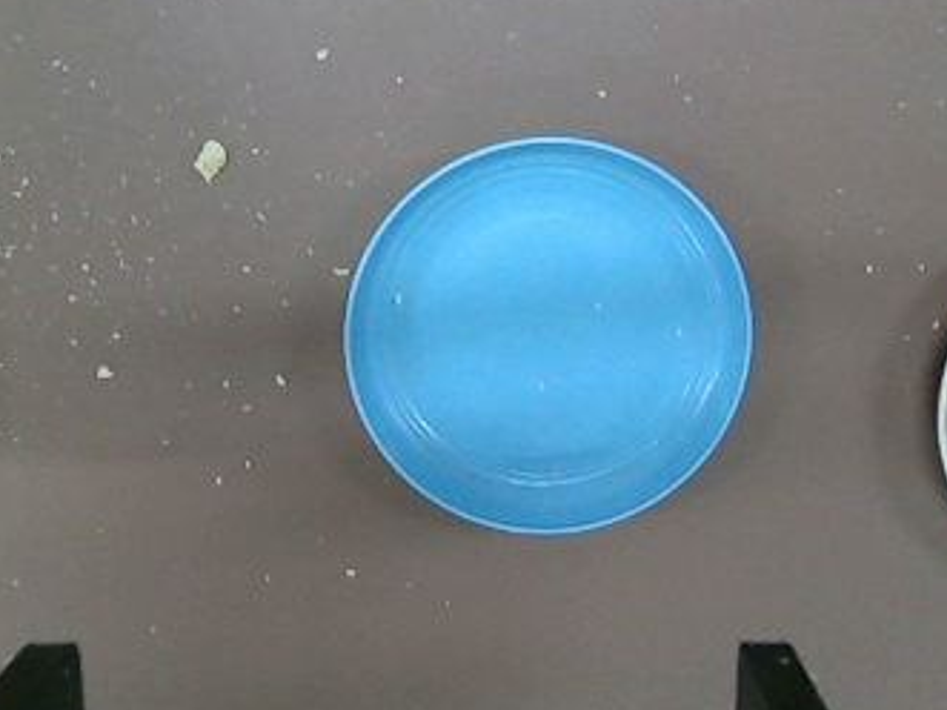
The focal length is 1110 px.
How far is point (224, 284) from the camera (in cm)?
55.4
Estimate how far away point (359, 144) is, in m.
0.545
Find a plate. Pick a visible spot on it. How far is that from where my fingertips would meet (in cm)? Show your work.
Where the fingertips would meet: at (414, 666), depth ≈ 16.4 cm
Plate: at (547, 336), depth ≈ 55.7 cm
Ahead = object depth - fingertip depth = 55.7 - 16.4 = 39.3 cm
Right of the fingertips ≈ 4.2 cm
Down from the fingertips ≈ -1.8 cm
Distance = √(ahead² + right² + down²) = √(39.3² + 4.2² + (-1.8)²) = 39.6 cm
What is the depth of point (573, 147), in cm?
53.1
